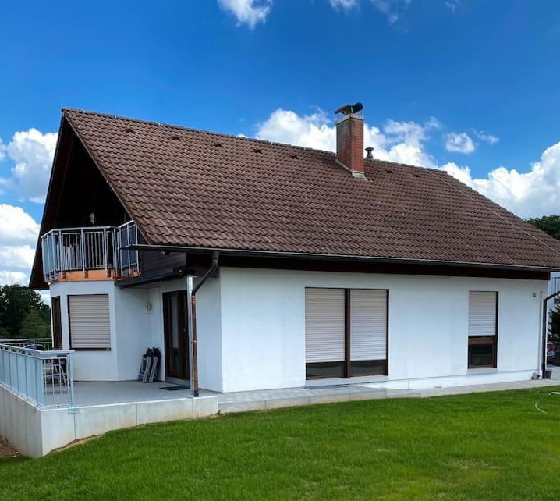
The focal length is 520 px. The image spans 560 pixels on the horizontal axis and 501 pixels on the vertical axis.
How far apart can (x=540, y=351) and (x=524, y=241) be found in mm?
3031

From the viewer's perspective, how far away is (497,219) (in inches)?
613

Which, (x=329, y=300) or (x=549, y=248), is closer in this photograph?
(x=329, y=300)

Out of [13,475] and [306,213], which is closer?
[13,475]

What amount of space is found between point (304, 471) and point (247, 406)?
3375 millimetres

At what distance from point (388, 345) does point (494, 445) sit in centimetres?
528

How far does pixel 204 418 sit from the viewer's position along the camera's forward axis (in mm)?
8299

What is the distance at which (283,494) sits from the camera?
4955 millimetres

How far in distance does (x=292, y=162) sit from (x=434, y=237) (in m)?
4.44

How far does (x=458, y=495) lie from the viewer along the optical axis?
488 cm

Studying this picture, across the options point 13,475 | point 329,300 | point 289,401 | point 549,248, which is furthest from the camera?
point 549,248

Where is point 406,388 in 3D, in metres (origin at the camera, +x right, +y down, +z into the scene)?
(2.92, 3.17, 11.93)

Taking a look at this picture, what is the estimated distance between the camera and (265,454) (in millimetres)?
6175

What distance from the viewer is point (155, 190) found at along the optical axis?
34.4 feet

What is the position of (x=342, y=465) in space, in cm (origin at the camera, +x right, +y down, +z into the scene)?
(69, 240, 577)

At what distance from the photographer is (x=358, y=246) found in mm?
11145

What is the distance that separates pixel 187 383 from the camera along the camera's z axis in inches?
438

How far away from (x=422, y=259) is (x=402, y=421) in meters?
4.60

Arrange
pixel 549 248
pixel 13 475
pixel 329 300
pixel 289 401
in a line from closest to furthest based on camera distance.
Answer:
pixel 13 475
pixel 289 401
pixel 329 300
pixel 549 248

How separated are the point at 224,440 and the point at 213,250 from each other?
3.55 metres

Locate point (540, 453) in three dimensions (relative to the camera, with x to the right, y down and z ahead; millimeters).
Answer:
(3115, 2425, 6211)

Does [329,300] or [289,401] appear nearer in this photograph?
[289,401]

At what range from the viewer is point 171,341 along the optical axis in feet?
39.5
